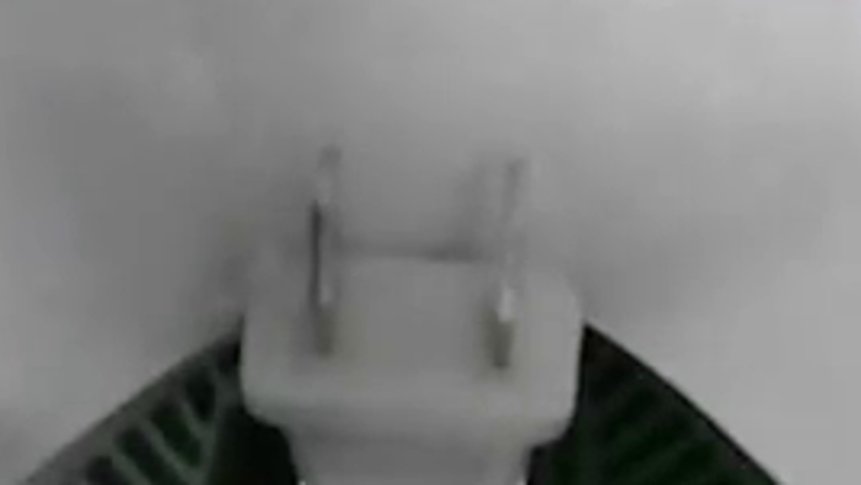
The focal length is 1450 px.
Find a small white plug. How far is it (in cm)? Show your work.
Position in the image: (409, 374)
Edges: (247, 387), (574, 404)
Apparent size = sqrt((574 - 247)^2 + (404 - 387)^2) = 327 px
True size ≈ 2.4 cm
Depth = focal length * true size / apparent size = 1450 * 2.4 / 327 = 10.6 cm
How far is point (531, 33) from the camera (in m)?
0.10
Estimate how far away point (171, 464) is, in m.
0.10
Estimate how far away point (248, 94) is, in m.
0.10
